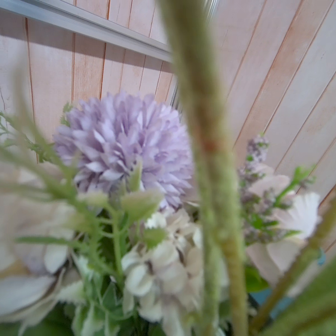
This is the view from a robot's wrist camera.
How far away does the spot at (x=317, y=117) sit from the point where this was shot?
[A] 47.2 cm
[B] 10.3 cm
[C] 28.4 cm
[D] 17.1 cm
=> [A] 47.2 cm
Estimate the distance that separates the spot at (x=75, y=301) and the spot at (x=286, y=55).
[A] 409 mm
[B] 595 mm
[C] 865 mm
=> [B] 595 mm
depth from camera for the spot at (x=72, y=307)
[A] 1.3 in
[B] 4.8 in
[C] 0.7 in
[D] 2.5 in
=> [D] 2.5 in
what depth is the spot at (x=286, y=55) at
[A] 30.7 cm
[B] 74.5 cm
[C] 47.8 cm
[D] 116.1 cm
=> [C] 47.8 cm
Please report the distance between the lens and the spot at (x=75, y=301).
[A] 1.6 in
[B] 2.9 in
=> [A] 1.6 in
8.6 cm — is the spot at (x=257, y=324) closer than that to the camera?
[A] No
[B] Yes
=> [B] Yes
